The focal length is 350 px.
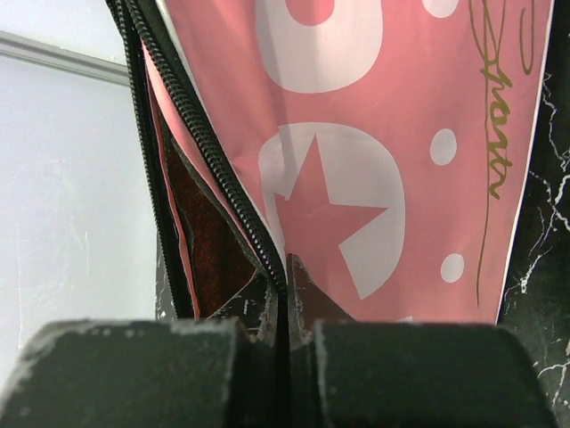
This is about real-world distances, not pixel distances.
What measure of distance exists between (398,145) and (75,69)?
2.114 ft

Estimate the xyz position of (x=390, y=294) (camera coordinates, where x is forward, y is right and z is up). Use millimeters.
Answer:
(192, 56, -42)

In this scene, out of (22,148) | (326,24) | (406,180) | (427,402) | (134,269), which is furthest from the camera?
(134,269)

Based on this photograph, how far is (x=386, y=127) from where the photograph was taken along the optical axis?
184 millimetres

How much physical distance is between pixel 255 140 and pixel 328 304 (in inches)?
3.07

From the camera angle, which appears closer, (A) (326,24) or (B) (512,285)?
(A) (326,24)

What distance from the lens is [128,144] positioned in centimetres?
68.0

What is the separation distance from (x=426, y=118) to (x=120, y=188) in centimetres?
62.6

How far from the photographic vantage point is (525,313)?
9.02 inches

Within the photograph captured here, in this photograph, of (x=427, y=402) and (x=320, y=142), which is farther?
(x=320, y=142)

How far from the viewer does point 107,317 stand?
0.666 m

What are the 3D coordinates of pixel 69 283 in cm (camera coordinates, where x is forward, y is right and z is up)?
(62.3, -39.6, -11.8)

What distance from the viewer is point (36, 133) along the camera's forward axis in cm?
58.2

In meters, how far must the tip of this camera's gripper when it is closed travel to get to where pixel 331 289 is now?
0.035

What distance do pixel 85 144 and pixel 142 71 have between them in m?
0.621

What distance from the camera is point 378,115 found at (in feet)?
0.596

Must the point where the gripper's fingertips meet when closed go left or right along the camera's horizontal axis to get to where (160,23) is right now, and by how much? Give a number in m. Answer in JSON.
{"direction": "left", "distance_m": 0.036}

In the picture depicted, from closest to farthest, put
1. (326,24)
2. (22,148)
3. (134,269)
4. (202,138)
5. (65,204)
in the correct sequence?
(202,138) → (326,24) → (22,148) → (65,204) → (134,269)

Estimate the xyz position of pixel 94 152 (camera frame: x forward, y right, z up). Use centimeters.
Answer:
(64.2, -35.9, 12.2)

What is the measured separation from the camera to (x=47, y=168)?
596mm

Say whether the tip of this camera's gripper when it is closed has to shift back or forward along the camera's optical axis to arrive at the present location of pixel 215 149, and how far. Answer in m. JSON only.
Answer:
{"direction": "back", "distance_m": 0.042}

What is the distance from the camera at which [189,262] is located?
13.1 centimetres

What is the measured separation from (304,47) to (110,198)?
2.004 feet

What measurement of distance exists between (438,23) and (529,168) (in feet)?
0.370

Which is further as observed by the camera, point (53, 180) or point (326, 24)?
point (53, 180)

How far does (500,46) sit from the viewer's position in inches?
8.45

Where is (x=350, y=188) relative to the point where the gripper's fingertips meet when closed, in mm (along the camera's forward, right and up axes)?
(26, 33, 34)
